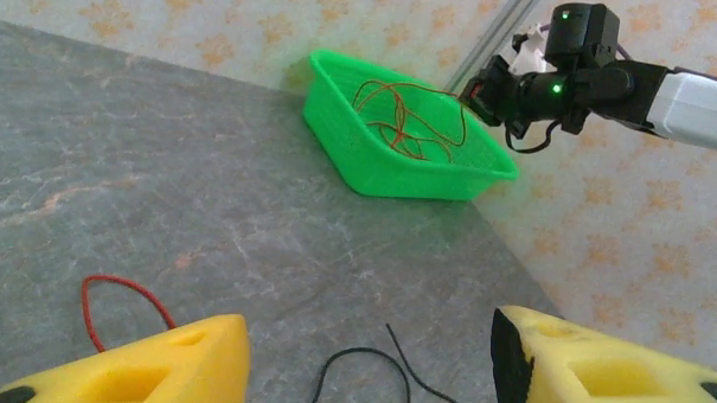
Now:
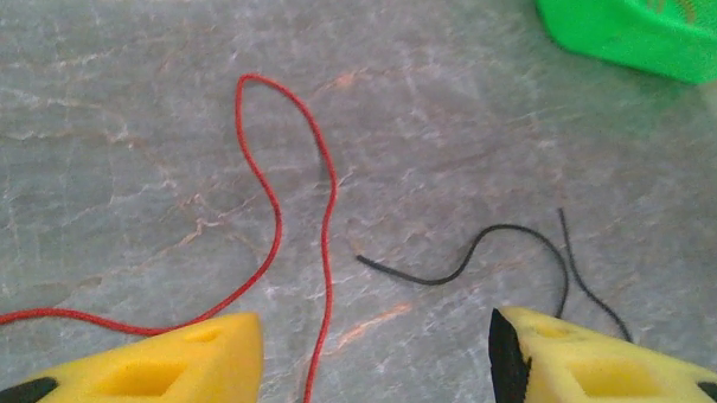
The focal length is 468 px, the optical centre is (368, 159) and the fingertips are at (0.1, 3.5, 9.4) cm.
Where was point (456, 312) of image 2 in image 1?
out of view
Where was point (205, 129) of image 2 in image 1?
[52, 337]
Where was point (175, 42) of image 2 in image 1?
[12, 262]
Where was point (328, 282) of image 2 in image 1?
out of view
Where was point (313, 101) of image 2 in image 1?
[156, 286]
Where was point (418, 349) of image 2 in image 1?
out of view
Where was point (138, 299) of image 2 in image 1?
out of view
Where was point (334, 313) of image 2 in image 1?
out of view
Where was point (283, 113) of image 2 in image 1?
[130, 303]
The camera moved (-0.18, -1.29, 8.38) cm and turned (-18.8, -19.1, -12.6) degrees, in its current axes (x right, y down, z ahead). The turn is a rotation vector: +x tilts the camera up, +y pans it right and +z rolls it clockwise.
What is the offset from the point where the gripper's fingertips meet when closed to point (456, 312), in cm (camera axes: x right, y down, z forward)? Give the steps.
Match in image 1: out of view, so can't triangulate
Depth by eye ≈ 30.9 cm
Right of the camera = (x - centre x) × depth / focal length = (456 - 368) × 30.9 / 468 = 5.8 cm
Down from the camera = (y - centre y) × depth / focal length = (312 - 159) × 30.9 / 468 = 10.1 cm
From the fingertips = (right, down, depth) - fingertips = (5.8, 10.1, 30.9) - (0.1, 3.5, 9.4) = (5.7, 6.6, 21.5) cm
Between the fingers? no
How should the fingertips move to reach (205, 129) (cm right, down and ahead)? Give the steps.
Match in image 1: (52, 337)
Lens distortion: small, but the point shifts too little to triangulate reliably
Depth by eye ≈ 28.3 cm
Right of the camera = (x - centre x) × depth / focal length = (205 - 368) × 28.3 / 468 = -9.9 cm
Down from the camera = (y - centre y) × depth / focal length = (129 - 159) × 28.3 / 468 = -1.8 cm
From the fingertips = (right, down, depth) - fingertips = (-9.9, -1.8, 28.3) - (0.1, 3.5, 9.4) = (-10.0, -5.3, 18.9) cm
Between the fingers? no
